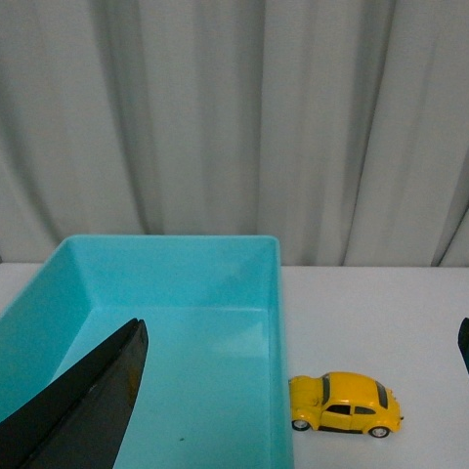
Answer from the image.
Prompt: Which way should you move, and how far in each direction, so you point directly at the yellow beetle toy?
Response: right: 6.3 centimetres; down: 22.1 centimetres

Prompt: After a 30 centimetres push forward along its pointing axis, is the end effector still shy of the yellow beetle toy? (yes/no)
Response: no

